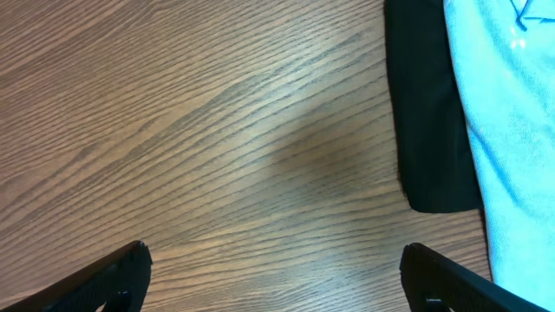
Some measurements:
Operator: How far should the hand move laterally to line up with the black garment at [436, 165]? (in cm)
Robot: Right: 12.6 cm
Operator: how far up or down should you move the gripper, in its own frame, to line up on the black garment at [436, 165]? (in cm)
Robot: Down: 2.7 cm
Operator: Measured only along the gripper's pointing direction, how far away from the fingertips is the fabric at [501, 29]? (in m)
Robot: 0.147 m
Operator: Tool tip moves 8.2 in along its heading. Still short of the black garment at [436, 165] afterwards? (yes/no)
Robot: No
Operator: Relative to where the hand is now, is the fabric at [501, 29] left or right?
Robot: Right
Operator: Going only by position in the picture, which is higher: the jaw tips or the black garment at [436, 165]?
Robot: The black garment at [436, 165]
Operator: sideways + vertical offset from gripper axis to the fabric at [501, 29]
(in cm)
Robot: Right: 16.1 cm, up: 7.0 cm
